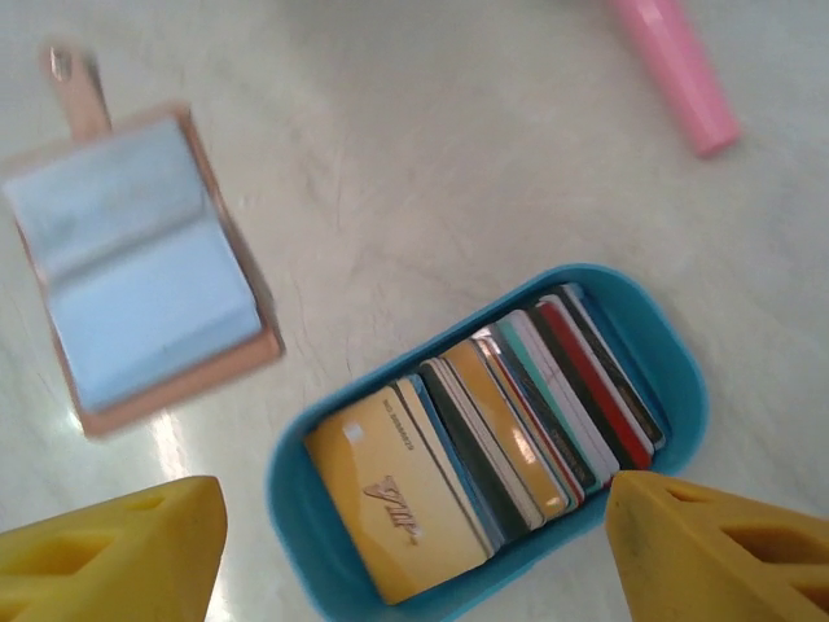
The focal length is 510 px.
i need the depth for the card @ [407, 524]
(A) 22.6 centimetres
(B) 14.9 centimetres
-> (A)
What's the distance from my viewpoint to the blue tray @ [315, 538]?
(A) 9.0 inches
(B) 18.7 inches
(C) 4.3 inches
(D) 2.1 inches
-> (A)
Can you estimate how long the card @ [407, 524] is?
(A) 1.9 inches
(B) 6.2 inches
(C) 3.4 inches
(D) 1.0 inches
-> (C)
